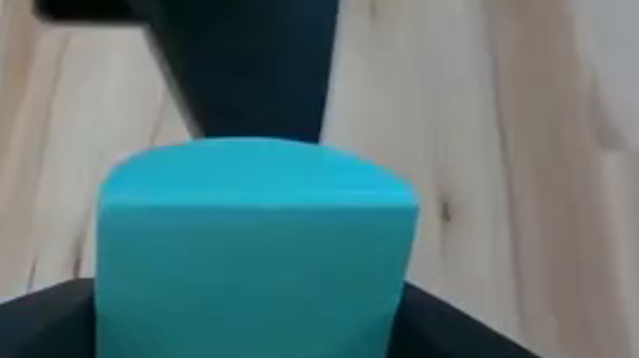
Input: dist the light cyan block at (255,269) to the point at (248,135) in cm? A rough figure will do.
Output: Approx. 3 cm.
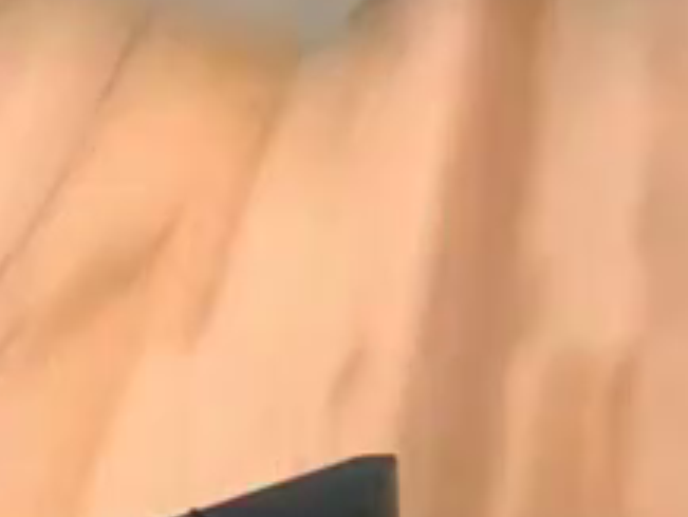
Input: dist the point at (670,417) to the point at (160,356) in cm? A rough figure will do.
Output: Approx. 18 cm.
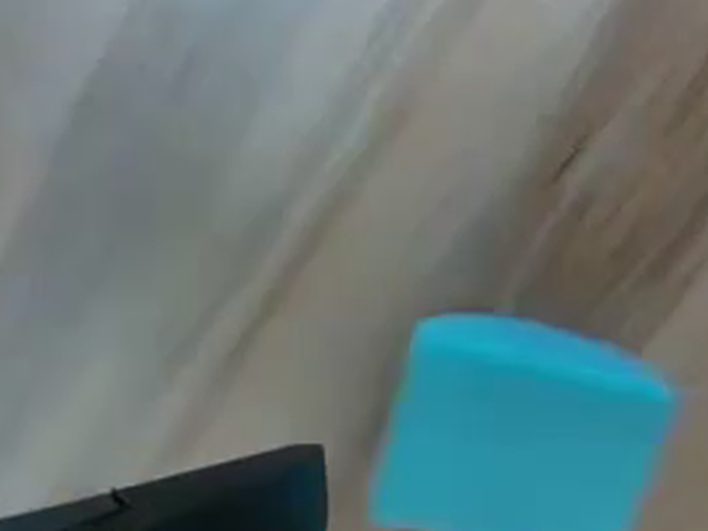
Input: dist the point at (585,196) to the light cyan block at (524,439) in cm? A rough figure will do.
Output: Approx. 4 cm.
